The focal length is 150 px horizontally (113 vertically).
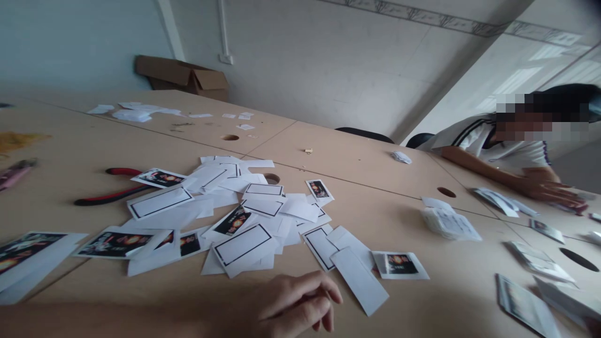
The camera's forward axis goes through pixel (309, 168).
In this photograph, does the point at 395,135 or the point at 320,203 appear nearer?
the point at 320,203

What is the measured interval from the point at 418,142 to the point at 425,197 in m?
0.97

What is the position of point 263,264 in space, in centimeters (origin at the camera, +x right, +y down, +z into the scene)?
(-5.9, 16.3, 18.9)

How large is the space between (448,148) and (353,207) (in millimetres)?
788

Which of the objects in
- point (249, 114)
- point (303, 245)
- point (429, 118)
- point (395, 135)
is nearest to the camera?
point (303, 245)

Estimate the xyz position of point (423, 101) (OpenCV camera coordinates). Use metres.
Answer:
(1.072, -0.849, 1.401)

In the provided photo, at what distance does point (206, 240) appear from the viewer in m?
0.20

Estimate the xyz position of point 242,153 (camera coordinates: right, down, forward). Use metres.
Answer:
(-0.184, -0.054, 0.403)

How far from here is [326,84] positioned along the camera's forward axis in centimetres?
145.8

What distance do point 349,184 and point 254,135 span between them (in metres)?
0.39

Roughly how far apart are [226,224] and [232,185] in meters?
0.10

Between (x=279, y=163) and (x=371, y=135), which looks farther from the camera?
(x=371, y=135)

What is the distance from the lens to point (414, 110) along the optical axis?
4.862ft

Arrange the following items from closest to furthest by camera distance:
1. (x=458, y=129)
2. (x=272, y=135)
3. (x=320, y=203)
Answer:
1. (x=320, y=203)
2. (x=272, y=135)
3. (x=458, y=129)

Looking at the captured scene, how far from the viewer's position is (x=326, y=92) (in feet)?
4.97

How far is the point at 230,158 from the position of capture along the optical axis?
368mm

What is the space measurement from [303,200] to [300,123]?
1.950 ft

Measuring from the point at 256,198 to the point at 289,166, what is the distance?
157mm

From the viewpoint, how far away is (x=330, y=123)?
1.67 metres

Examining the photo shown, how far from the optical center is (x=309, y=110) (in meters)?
1.63

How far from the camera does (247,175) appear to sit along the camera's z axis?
1.045 ft

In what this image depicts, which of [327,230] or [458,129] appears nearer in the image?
[327,230]

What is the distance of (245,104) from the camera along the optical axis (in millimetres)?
1564
